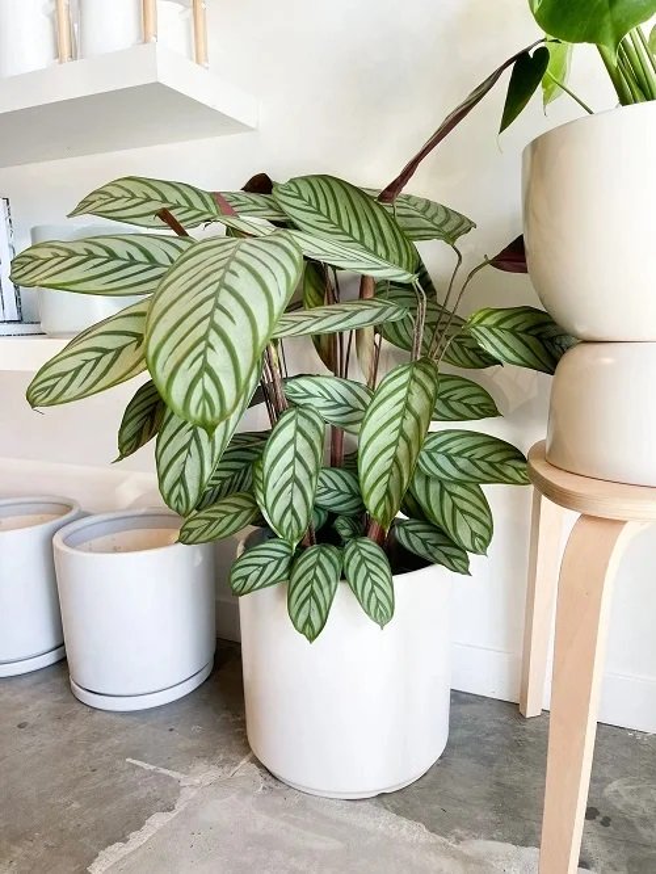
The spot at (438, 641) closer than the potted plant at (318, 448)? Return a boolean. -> false
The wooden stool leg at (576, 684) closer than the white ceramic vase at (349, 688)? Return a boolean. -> true
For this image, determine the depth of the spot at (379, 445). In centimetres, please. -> 110.8 centimetres
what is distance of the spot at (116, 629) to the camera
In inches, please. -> 62.5 inches
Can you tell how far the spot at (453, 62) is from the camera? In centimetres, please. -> 152.5 centimetres
